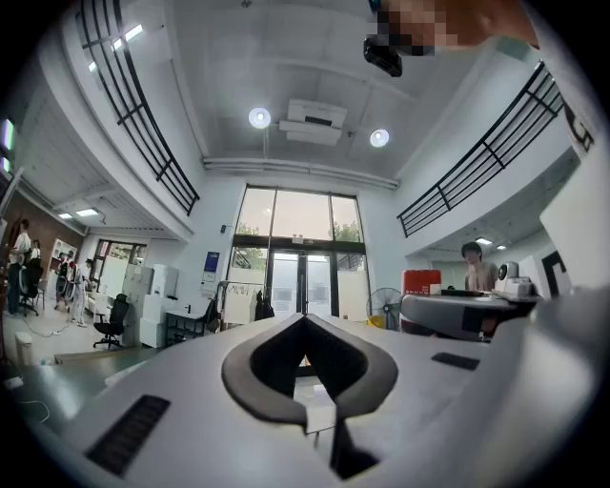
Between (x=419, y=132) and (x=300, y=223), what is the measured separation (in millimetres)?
4491

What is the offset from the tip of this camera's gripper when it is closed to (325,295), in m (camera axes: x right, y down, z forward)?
(0.492, 1.146, 3.035)

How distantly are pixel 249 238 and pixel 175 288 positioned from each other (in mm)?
1995

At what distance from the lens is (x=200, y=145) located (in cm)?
282.1

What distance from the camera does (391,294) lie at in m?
2.344

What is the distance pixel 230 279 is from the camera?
296.0cm

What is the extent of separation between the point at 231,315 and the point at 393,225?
15.679 ft

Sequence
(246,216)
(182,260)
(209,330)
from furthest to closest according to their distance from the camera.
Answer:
(246,216) > (182,260) > (209,330)

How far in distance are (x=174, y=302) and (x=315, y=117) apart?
4.739 meters

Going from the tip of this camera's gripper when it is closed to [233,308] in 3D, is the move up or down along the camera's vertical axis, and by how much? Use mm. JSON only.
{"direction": "down", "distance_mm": 1288}

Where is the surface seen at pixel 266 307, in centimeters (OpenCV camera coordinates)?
(-70.5, 121.6, 255.2)

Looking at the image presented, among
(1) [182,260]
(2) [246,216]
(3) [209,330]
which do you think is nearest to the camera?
(3) [209,330]

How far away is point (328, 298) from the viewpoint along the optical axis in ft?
10.268

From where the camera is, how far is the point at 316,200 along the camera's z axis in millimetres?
4147

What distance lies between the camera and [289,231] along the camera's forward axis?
3612mm

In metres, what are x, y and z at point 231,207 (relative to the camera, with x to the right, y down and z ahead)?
(-1.789, -0.898, 3.278)

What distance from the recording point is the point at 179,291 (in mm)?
2375

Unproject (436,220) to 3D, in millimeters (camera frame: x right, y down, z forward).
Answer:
(3195, -554, 2719)

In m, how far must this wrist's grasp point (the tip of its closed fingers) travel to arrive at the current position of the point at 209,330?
3.022

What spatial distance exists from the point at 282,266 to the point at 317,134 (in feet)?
11.150

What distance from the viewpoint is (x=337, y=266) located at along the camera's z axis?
11.344ft

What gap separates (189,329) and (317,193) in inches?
182.37

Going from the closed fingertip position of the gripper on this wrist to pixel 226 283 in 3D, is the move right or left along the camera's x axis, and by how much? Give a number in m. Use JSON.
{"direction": "left", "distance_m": 1.544}

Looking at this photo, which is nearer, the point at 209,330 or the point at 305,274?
the point at 209,330

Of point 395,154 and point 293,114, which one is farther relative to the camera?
point 395,154

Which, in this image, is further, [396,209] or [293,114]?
[396,209]

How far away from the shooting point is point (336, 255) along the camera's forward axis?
11.620ft
